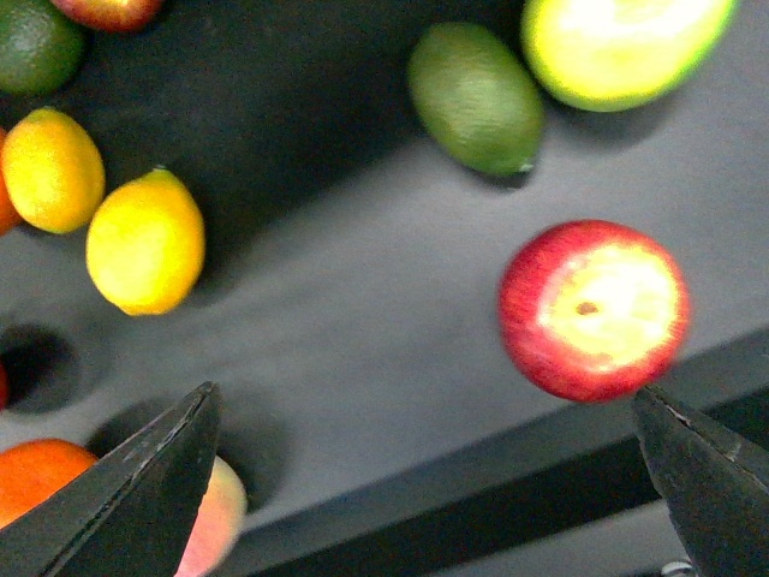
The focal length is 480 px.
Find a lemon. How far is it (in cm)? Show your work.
Position in the image: (145, 242)
Edges: (113, 191), (180, 302)
Size in the image = √((180 - 113)² + (302 - 191)²) = 130 px
Physical size ≈ 7.7 cm
Depth = focal length · physical size / size in the image = 480 · 7.7 / 130 = 28.4 cm
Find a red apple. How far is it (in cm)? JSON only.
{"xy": [592, 309], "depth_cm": 19.0}
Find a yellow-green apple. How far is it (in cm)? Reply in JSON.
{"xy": [626, 36], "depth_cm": 18.5}
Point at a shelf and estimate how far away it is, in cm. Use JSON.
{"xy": [361, 299], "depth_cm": 29.1}
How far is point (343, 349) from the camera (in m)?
0.296
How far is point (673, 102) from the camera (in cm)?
22.1
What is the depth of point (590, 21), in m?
0.188
